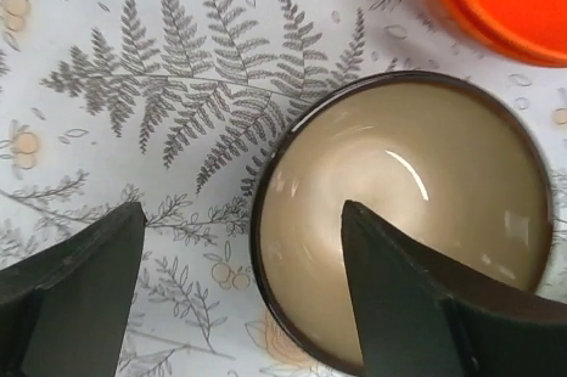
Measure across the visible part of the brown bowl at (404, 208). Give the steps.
Actual size ≈ 10.9 cm
Edge pixels: (258, 280), (534, 143)
Size in pixels = √((534 − 258)² + (280 − 143)²) = 308 px
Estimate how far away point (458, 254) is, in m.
0.190
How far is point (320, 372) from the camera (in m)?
0.232
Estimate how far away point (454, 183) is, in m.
0.193
